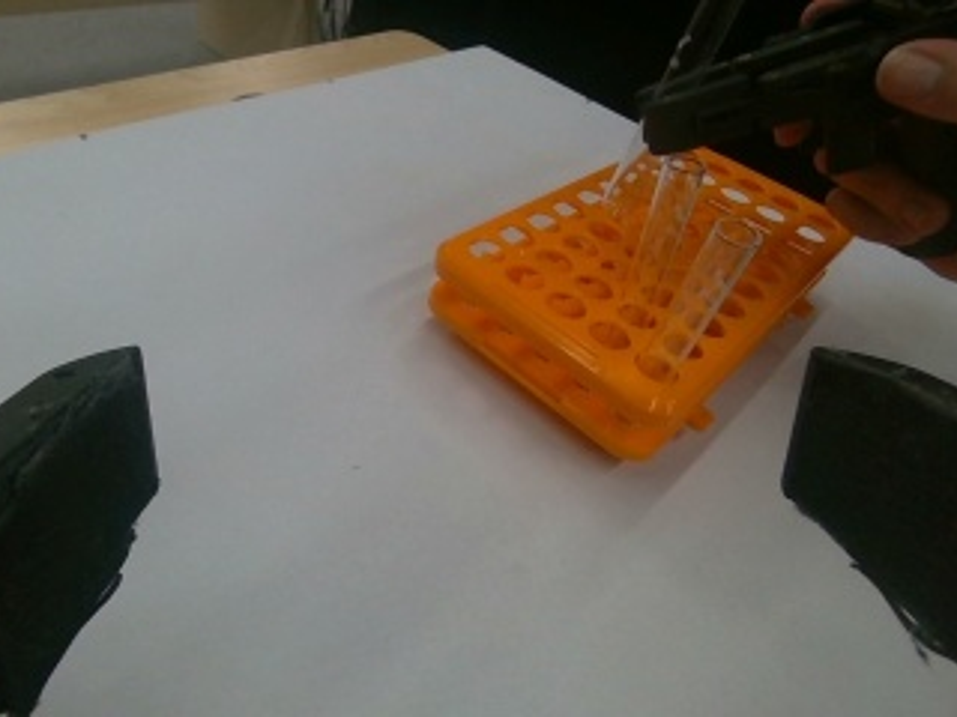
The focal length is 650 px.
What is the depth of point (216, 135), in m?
0.424
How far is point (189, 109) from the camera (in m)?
0.485
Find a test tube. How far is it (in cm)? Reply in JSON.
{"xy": [734, 240], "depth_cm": 20.6}
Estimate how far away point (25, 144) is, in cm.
41.4
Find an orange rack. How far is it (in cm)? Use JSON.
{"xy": [533, 300], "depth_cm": 27.3}
